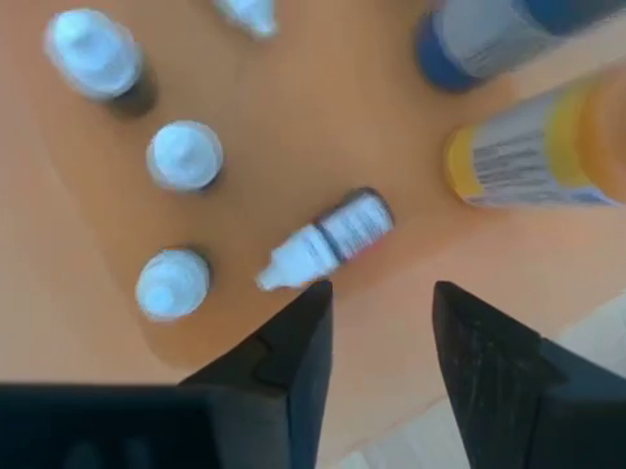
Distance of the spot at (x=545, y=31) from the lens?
10.4 centimeters.
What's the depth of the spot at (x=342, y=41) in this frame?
15.2 centimeters.
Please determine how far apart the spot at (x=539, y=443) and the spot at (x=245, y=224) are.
11.4 centimeters.
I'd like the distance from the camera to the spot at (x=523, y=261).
16.9 centimeters.
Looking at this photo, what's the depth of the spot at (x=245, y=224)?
15.1 centimeters.
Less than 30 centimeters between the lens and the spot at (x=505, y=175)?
Yes.
